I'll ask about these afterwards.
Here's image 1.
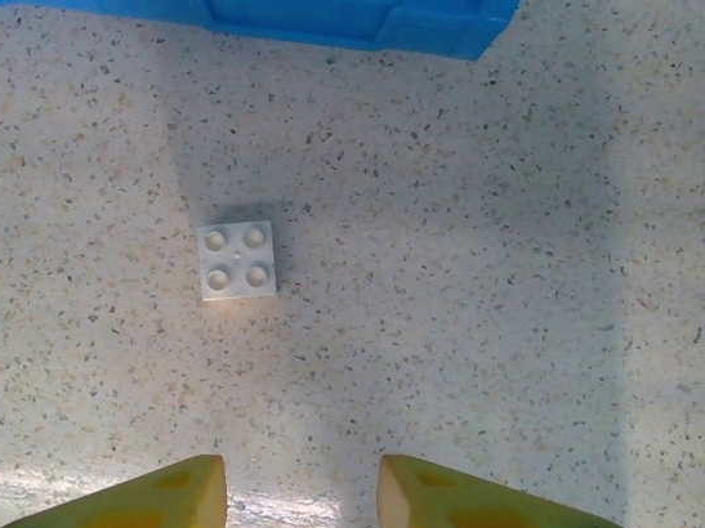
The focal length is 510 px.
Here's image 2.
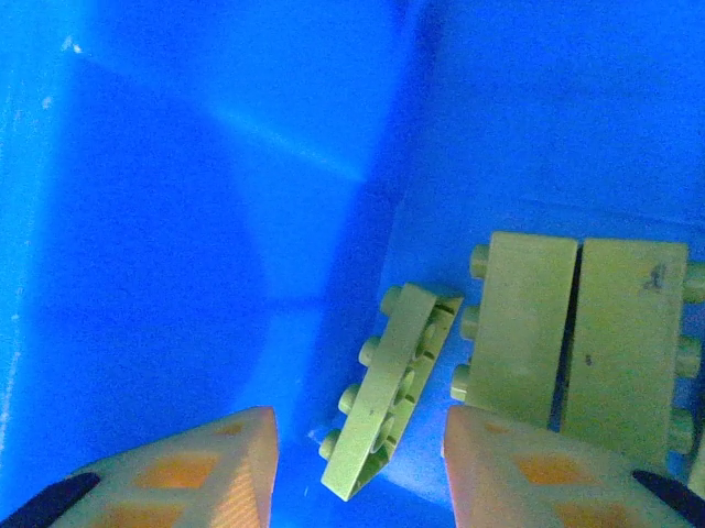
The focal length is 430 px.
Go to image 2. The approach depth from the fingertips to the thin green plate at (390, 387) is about 27 millimetres.
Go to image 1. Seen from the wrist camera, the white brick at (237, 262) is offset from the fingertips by 26 millimetres left.
